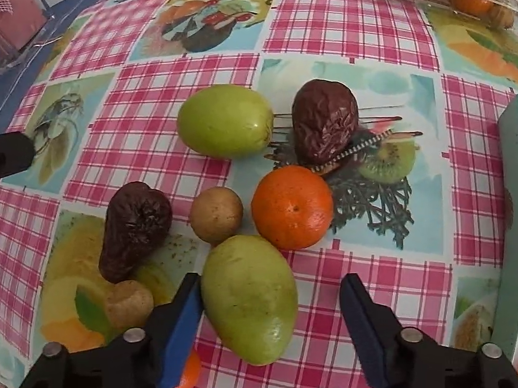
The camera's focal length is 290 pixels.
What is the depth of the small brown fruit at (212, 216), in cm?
13.5
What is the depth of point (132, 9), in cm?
24.1
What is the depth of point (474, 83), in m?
0.149
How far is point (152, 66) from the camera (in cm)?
19.7
